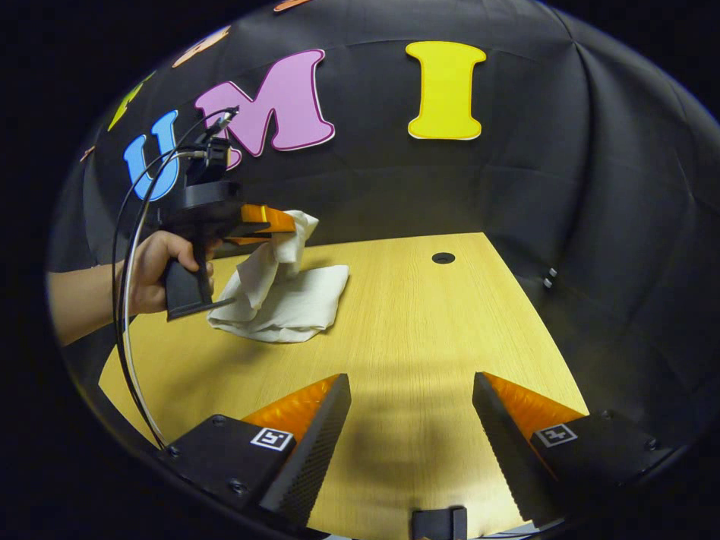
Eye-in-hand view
What's the camera depth reading for the surface at <392, 453>?
About 8.0 in.

Camera-to-yellow wooden table at <415, 322> range?
About 15.3 in.

Next, the distance between the yellow wooden table at <415, 322> and the surface at <392, 453>.
About 9.6 in.

I need to know which of the surface at <276, 406> and the surface at <610, 237> is farther from the camera.
The surface at <610, 237>.

From the camera's viewpoint, is the surface at <340, 127> closer in than the surface at <478, 195>?
Yes.

I need to know which is nearer the camera, the surface at <436, 158> or the surface at <535, 341>.
The surface at <535, 341>.

